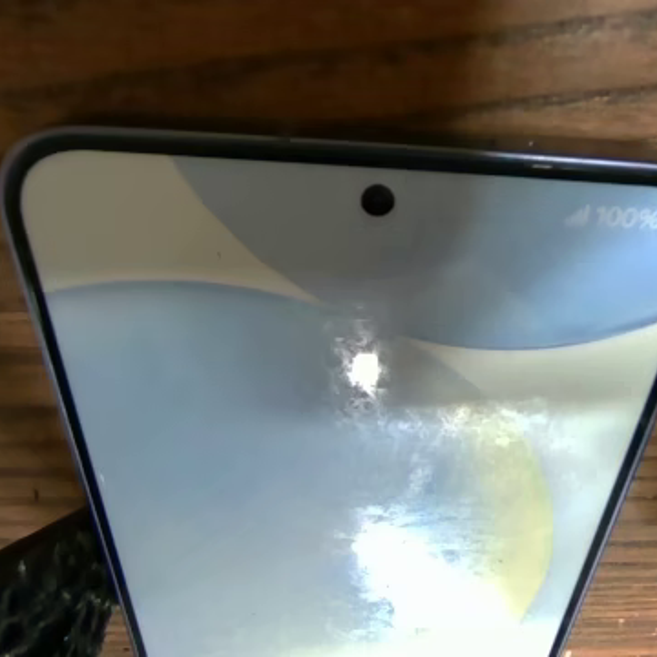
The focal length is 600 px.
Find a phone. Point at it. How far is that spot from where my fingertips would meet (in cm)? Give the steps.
Where the fingertips would meet: pixel (402, 540), depth ≈ 9.5 cm
Phone: pixel (364, 327), depth ≈ 7.2 cm
Forward = object depth - fingertip depth = 7.2 - 9.5 = -2.3 cm
Right of the fingertips ≈ -0.4 cm
Down from the fingertips ≈ -3.4 cm
Total distance = √(forward² + right² + down²) = √((-2.3)² + (-0.4)² + (-3.4)²) = 4.1 cm
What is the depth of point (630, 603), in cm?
11.6
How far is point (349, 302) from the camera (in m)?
0.070
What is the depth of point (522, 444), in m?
0.084
